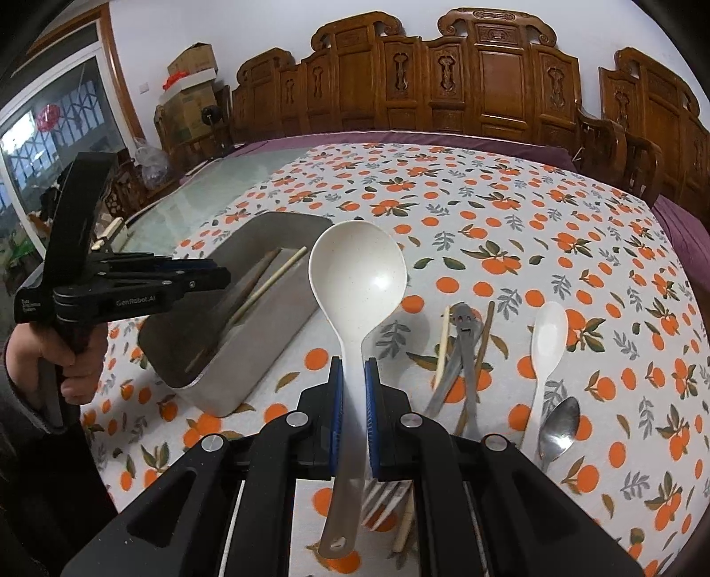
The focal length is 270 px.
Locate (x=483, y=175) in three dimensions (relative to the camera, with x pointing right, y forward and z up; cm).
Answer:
(22.2, 39.7, 21.2)

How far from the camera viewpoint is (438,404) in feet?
0.565

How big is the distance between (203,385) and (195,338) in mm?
115

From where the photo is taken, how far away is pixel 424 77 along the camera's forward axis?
891 mm

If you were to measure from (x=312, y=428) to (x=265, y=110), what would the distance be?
192.3 centimetres

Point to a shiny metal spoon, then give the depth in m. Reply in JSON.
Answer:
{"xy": [558, 426], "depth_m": 0.130}

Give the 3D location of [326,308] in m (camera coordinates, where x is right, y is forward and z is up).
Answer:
(-0.013, 0.138, -0.005)

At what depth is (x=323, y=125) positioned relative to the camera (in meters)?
1.278

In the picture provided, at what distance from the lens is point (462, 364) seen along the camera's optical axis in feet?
0.619

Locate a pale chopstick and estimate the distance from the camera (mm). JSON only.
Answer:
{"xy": [443, 351], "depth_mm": 199}

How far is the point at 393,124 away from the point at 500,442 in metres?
1.353

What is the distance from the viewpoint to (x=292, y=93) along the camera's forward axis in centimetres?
125.1

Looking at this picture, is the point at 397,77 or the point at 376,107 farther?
the point at 376,107

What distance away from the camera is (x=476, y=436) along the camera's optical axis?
15.1 cm

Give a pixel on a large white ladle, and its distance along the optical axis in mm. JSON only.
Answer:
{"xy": [357, 275], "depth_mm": 149}

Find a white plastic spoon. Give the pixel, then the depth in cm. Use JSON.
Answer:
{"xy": [548, 342], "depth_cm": 17.3}

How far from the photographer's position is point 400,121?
106.8 cm

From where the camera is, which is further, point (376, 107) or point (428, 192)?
point (376, 107)

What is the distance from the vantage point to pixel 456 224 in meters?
0.309

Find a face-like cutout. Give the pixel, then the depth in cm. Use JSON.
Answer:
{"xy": [464, 329], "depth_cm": 20.7}

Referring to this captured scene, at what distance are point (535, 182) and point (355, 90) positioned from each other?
115.2cm

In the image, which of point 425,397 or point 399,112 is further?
point 399,112
